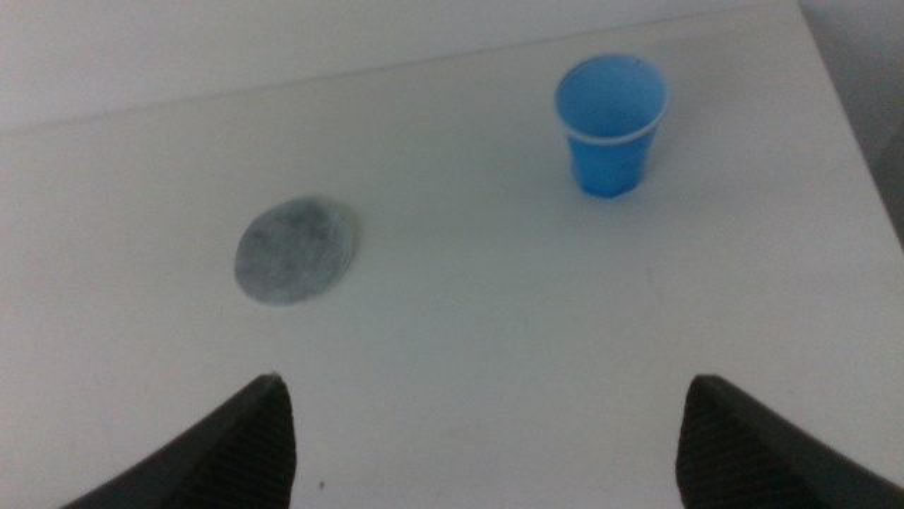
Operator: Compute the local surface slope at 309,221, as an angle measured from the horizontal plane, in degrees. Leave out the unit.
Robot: 2
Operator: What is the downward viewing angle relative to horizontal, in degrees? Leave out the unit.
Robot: 56
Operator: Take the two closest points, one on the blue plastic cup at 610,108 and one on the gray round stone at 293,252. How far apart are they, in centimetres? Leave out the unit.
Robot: 16.3
